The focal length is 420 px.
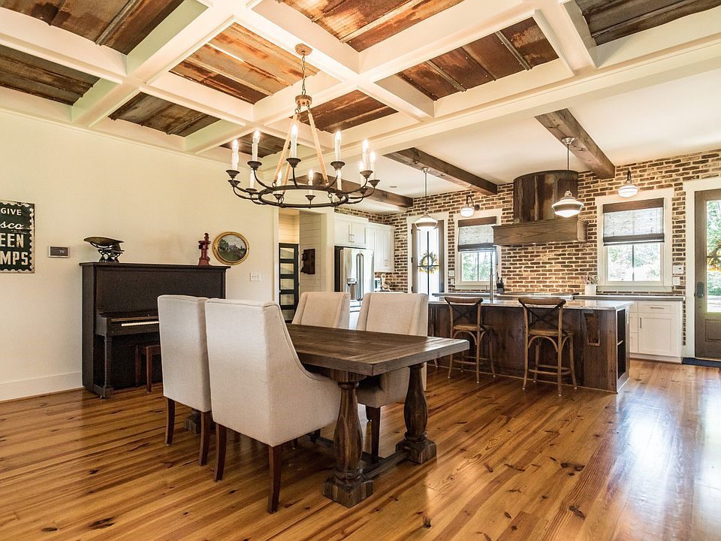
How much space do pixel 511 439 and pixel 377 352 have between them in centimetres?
135

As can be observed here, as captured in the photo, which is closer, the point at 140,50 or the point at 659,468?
the point at 659,468

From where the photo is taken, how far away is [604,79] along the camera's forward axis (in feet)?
9.82

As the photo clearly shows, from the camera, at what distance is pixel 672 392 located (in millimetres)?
3922

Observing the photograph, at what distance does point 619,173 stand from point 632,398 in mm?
3646

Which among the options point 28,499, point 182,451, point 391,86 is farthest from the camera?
point 391,86

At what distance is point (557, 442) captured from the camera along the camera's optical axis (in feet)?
9.03

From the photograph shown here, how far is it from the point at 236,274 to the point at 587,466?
437 cm

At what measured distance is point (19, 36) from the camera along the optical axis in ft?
8.77

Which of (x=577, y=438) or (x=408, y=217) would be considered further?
(x=408, y=217)

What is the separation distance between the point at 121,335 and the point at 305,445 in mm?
2316

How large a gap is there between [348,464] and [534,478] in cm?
103

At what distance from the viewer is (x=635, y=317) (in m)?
5.57

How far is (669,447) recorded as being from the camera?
2645mm

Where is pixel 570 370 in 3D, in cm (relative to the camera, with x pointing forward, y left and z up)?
(404, -203, -97)

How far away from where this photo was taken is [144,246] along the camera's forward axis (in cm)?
462

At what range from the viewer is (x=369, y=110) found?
4.11m

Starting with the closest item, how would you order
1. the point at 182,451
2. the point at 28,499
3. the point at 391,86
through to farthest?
1. the point at 28,499
2. the point at 182,451
3. the point at 391,86

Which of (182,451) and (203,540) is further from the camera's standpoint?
(182,451)

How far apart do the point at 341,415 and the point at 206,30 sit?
2.38 metres

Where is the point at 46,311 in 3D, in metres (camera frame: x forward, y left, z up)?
(3.96, 2.98, -0.39)

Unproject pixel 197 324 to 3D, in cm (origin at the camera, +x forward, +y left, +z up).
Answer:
(231, 90, -30)

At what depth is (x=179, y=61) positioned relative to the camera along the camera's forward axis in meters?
2.92
